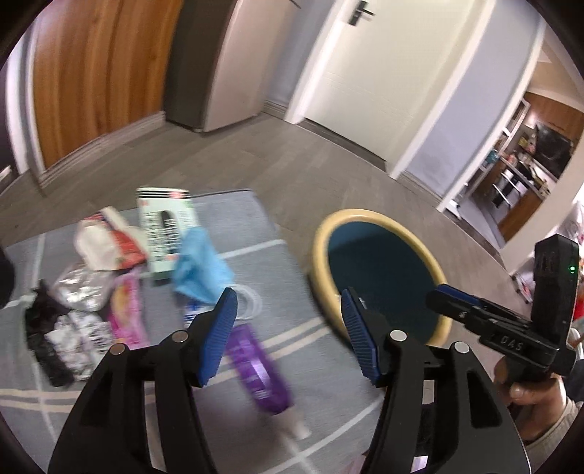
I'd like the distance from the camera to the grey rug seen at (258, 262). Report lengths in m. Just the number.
0.274
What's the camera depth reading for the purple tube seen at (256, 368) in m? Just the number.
0.169
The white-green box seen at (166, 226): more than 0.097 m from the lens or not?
Yes.
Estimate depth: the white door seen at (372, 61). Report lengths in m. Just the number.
1.050
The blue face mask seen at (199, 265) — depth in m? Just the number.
0.181
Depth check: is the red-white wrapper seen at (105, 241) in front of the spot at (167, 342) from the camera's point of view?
No.
